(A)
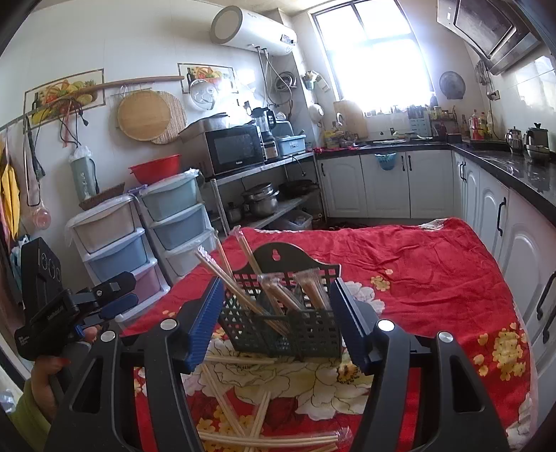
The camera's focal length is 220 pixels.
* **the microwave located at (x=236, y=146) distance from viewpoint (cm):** 124.0
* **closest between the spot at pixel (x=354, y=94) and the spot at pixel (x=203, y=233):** spot at pixel (x=203, y=233)
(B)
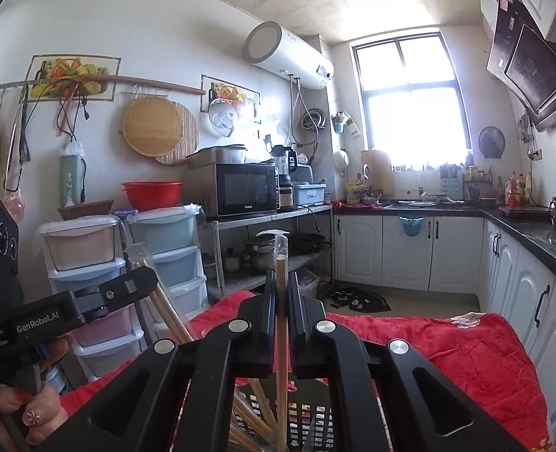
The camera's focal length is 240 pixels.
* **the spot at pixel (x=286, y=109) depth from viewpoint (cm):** 203.3
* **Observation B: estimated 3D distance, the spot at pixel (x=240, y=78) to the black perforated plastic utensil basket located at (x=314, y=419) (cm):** 199.2
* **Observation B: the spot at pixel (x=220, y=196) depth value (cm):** 110.3
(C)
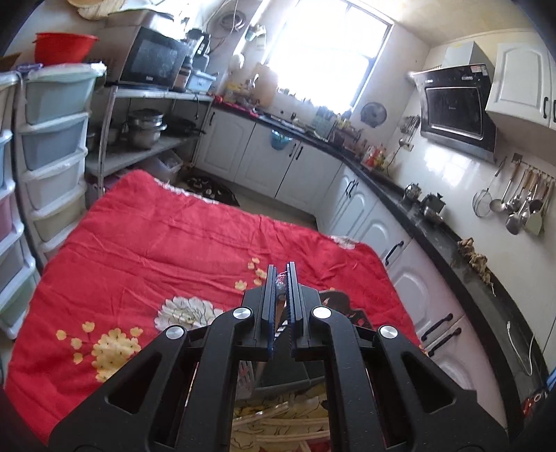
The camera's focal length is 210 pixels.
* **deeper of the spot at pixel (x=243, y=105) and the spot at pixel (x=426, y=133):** spot at pixel (x=243, y=105)
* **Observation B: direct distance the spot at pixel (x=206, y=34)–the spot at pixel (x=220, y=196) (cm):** 134.6
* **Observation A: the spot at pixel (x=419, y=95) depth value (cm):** 162.2
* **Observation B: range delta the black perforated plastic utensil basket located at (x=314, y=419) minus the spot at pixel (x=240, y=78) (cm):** -141.1
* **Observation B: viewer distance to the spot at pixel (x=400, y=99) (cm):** 199.5
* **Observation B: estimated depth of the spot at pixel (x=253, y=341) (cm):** 7.5
